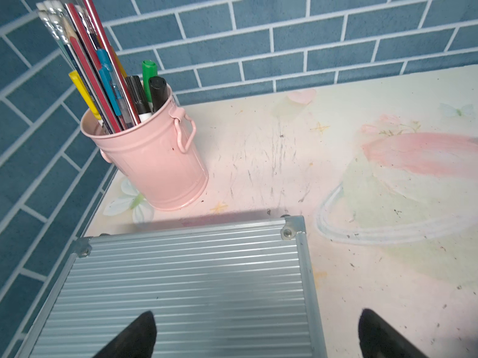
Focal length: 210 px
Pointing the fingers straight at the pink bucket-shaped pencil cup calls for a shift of 10.4 centimetres to the left and 1.0 centimetres up.
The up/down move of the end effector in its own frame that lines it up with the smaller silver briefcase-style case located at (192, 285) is 5.0 centimetres down.
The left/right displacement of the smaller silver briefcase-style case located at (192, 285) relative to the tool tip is 5.3 centimetres to the left.
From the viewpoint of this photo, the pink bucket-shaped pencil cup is 21.9 centimetres away.
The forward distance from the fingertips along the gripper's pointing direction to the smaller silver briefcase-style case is 5.2 centimetres.
